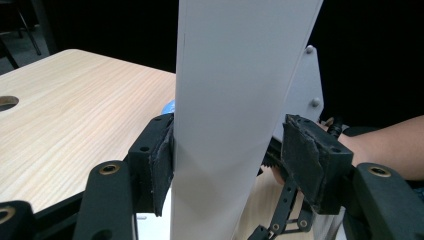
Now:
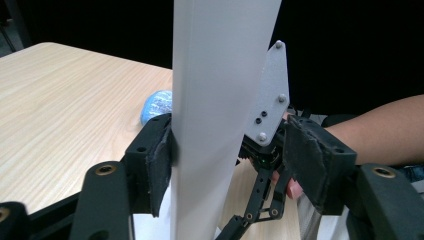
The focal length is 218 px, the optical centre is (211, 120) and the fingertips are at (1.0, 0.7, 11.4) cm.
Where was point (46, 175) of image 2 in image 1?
[69, 177]
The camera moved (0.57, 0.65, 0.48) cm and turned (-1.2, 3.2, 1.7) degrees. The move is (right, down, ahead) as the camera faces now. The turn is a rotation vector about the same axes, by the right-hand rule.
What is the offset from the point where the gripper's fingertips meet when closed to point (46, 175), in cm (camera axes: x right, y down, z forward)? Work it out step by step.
Match in image 1: (69, 177)
Lens distortion: small
With the camera's turn undone = (69, 177) rotated by (1.2, -3.2, -1.7) degrees = (54, 179)
Shift in x = 54 − 46 = 8 px, too small to triangulate
Depth by eye ≈ 25.9 cm
Right of the camera ≈ -19.9 cm
Down from the camera ≈ 6.7 cm
Offset = (right, down, depth) − fingertips = (-19.9, 6.7, 25.9) − (1.0, 0.7, 11.4) = (-20.9, 6.0, 14.5) cm
Between the fingers? no
